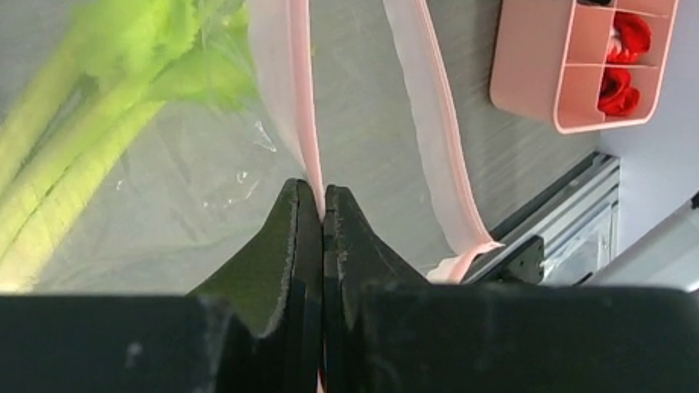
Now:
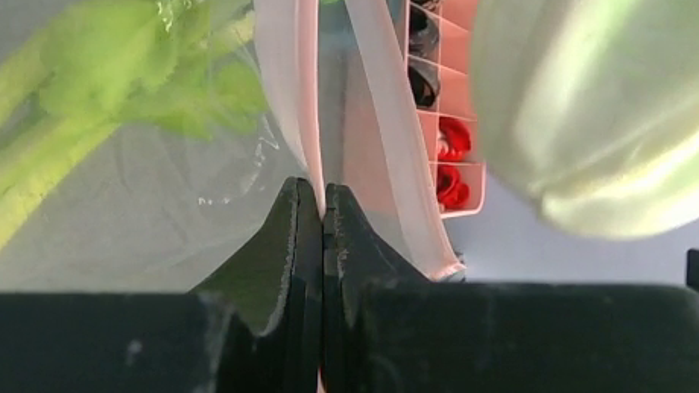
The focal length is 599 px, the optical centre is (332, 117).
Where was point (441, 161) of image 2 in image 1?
[610, 63]
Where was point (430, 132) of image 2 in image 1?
[603, 30]
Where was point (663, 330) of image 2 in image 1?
on the gripper
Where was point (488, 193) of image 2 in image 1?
[661, 101]
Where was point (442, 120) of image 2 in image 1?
[619, 16]
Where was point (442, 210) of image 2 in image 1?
[603, 119]
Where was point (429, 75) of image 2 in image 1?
out of view
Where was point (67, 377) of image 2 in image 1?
on the gripper
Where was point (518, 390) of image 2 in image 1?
on the gripper
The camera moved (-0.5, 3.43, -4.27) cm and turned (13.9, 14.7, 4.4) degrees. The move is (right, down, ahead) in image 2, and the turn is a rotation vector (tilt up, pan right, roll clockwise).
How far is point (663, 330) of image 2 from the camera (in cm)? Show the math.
Same point in image 1: it moves with the camera, so can't triangulate
Depth ≈ 3.2 cm
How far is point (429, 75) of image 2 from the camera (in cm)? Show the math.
Same point in image 1: out of view, so can't triangulate
Depth ≈ 68.1 cm
